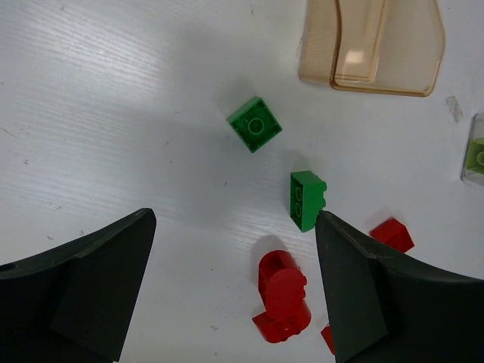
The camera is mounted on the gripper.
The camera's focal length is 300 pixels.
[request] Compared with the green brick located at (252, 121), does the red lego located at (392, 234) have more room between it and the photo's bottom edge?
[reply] No
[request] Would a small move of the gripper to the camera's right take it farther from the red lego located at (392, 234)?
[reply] No
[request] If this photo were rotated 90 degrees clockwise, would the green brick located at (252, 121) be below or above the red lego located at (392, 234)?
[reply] Above
